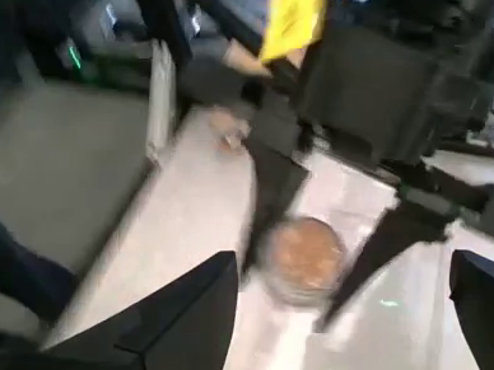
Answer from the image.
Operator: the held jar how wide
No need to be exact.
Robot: Around 40 mm
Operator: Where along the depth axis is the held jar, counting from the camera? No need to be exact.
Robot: Around 190 mm
